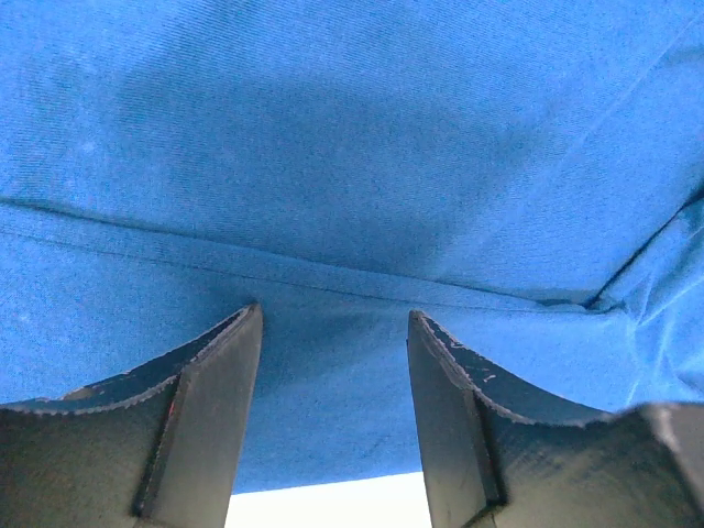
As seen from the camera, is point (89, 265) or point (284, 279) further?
point (284, 279)

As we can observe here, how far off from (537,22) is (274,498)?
219 millimetres

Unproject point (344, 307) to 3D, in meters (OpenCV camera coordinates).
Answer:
(-0.002, 0.015, 0.163)

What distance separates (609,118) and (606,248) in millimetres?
63

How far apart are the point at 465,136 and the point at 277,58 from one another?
2.87 inches

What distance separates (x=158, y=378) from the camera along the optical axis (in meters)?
0.083

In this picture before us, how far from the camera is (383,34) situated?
0.135m

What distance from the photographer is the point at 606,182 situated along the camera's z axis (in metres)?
0.193

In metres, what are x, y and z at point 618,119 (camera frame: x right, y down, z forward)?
(0.115, -0.063, 0.183)

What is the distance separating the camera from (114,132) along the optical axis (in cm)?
11.8

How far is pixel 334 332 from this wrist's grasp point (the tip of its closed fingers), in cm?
1.8

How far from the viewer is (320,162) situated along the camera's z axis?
5.59 inches

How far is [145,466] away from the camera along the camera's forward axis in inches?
2.66

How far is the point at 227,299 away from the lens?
146 mm

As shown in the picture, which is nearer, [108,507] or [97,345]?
[108,507]

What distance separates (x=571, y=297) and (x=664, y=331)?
8.5cm

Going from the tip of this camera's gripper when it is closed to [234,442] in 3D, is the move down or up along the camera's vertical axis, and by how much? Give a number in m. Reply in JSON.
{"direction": "down", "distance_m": 0.030}

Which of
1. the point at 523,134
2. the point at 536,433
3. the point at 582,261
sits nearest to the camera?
the point at 536,433

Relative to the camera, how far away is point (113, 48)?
0.365ft

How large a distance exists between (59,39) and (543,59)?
0.511 feet

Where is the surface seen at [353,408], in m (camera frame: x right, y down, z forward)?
(0.001, 0.061, 0.185)

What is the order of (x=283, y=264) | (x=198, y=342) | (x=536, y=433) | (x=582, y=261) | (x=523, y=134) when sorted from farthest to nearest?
1. (x=582, y=261)
2. (x=523, y=134)
3. (x=283, y=264)
4. (x=198, y=342)
5. (x=536, y=433)

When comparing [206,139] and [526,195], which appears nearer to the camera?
[206,139]

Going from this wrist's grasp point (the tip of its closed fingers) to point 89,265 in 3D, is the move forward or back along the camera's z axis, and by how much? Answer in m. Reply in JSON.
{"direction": "back", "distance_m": 0.023}

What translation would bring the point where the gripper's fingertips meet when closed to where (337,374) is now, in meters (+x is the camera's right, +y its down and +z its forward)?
(0.001, 0.026, 0.025)

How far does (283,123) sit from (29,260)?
8.3 cm

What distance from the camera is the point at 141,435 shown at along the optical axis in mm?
66
